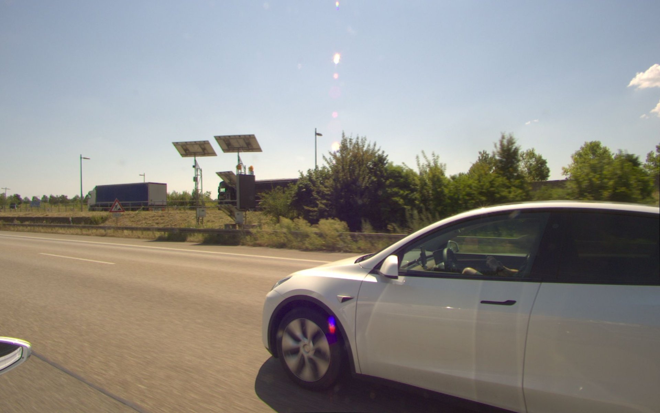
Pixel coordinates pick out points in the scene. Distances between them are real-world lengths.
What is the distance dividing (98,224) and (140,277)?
30.0 m

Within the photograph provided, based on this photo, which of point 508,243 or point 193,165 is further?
point 193,165

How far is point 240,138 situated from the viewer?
21124 mm

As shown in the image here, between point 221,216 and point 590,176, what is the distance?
2422 centimetres

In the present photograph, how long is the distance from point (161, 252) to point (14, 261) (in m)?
4.53

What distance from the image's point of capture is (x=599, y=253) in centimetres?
222

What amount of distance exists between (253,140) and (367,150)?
286 inches

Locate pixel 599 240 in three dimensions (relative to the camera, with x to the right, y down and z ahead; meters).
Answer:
(1.76, 0.17, 2.20)

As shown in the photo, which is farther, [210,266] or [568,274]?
[210,266]

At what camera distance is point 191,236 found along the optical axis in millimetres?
19856

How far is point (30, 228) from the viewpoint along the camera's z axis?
109 ft

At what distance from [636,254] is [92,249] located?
18414 mm

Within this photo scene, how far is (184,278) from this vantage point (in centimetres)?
820

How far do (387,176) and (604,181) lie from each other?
32.4 ft

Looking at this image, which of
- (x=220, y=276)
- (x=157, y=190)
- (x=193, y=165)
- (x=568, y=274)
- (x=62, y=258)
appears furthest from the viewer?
(x=157, y=190)

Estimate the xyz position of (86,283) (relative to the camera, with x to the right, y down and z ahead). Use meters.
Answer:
(-5.60, 1.54, 7.73)

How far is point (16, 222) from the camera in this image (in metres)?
36.1

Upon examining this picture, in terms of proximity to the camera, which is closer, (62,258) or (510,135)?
(62,258)

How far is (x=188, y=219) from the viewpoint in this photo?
28.3 meters

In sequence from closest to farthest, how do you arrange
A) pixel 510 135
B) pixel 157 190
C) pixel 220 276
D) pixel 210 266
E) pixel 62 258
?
pixel 220 276 → pixel 210 266 → pixel 62 258 → pixel 510 135 → pixel 157 190

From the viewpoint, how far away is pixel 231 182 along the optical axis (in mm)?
21985

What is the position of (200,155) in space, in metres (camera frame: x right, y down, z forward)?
(-9.49, -4.01, 24.68)

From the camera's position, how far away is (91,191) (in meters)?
52.2
